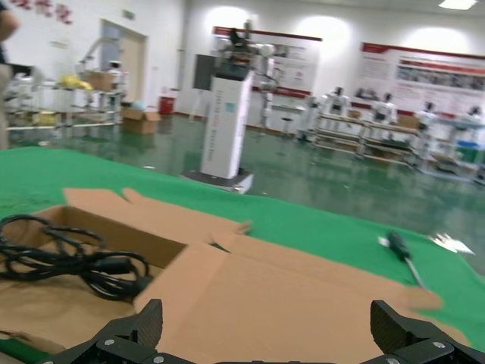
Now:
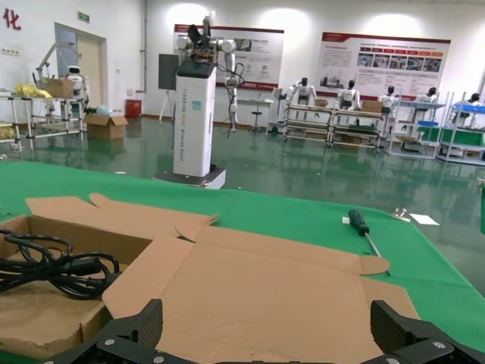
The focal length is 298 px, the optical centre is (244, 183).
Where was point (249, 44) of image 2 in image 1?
[286, 50]
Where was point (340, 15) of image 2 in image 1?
[382, 26]
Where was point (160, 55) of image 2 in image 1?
[197, 56]
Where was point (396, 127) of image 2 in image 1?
[432, 145]
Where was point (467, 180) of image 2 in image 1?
out of view
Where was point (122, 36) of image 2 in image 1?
[162, 34]
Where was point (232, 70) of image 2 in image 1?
[268, 74]
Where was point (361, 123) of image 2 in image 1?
[394, 138]
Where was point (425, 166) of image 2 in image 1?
[460, 188]
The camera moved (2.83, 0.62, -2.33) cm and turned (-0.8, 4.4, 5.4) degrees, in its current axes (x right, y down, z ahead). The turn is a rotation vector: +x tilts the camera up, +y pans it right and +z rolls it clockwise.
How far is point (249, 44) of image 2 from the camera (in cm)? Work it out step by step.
In image 1: (286, 50)
Lens distortion: small
Corrected for the turn = (286, 50) rotated by (0.8, -4.4, -5.4) degrees = (250, 44)
Parallax in x = 250 - 249 = 1 px, too small to triangulate
Estimated depth ≈ 641.4 cm
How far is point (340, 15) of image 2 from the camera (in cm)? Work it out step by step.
In image 1: (382, 26)
Lens distortion: small
Corrected for the turn = (382, 26) rotated by (0.8, -4.4, -5.4) degrees = (341, 14)
Parallax in x = 341 - 340 = 1 px, too small to triangulate
Estimated depth ≈ 602.8 cm
